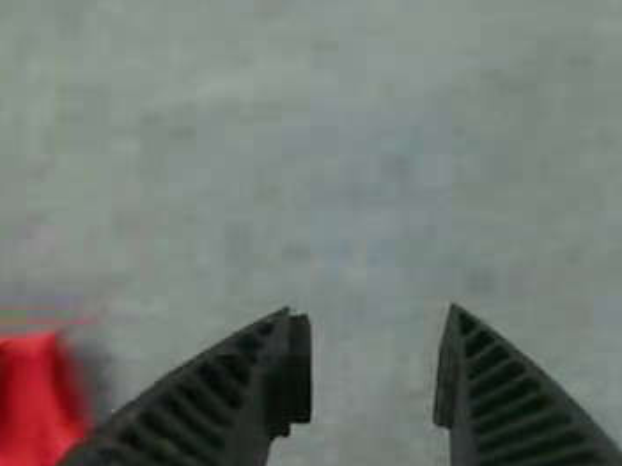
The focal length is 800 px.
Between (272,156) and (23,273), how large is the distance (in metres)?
0.106

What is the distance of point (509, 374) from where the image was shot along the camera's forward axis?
119 mm

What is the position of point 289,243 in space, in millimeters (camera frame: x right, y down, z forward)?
(-9, 4, 329)

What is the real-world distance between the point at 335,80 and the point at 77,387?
0.162m

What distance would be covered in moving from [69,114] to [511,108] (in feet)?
0.619

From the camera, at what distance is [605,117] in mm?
361

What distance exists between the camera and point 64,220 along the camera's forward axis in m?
0.319

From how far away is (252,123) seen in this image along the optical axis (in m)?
0.338

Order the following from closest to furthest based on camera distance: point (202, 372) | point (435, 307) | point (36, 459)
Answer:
point (202, 372), point (36, 459), point (435, 307)

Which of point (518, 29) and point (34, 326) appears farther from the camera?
point (518, 29)

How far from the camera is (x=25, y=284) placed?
31.1 centimetres

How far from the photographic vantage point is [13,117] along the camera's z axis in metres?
0.325

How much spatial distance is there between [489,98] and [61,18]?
0.186 meters

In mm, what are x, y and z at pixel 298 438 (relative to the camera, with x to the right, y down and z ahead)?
(-5, 78, 311)

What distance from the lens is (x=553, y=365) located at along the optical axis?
330 mm

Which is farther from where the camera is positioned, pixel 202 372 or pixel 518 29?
pixel 518 29

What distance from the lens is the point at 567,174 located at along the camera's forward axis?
0.352m

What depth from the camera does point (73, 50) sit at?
33.5 cm

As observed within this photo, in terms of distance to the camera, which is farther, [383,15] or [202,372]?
[383,15]

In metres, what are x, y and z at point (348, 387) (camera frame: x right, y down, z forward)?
(0.015, 0.060, 0.318)

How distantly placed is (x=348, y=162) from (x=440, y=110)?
0.049m

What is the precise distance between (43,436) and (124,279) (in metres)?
0.063

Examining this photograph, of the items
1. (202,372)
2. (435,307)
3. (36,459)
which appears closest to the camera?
(202,372)
